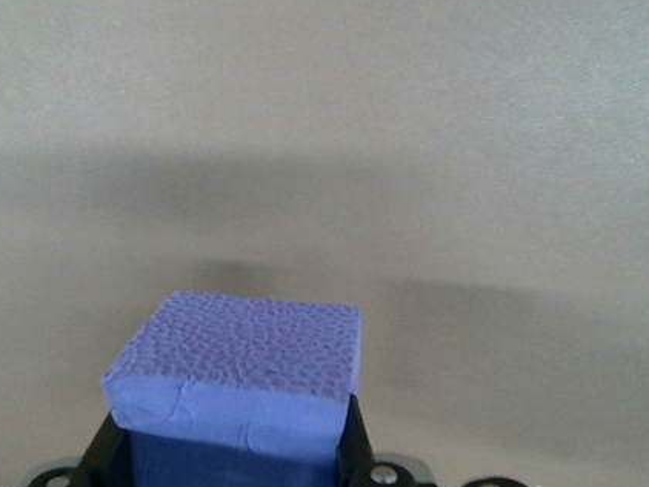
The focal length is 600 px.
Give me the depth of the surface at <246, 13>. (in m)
0.266 meters
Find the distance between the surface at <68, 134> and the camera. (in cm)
28.9 centimeters
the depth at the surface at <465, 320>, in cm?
27.9 centimeters
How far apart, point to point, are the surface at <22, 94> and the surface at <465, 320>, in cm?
24.5 centimeters
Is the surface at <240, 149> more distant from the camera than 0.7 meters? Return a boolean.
false
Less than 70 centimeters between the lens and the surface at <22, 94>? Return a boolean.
true
